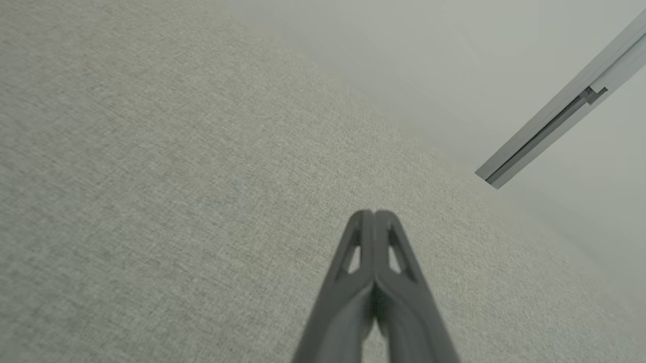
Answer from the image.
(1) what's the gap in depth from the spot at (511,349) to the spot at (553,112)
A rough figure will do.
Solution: about 40 cm
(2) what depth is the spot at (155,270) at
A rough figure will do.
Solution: about 18 cm
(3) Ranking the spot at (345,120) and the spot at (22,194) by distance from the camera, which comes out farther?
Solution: the spot at (345,120)
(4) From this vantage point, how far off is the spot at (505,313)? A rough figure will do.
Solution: about 26 cm
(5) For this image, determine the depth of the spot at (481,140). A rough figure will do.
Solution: about 71 cm
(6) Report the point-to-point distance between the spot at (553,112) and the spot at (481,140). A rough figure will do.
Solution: about 13 cm
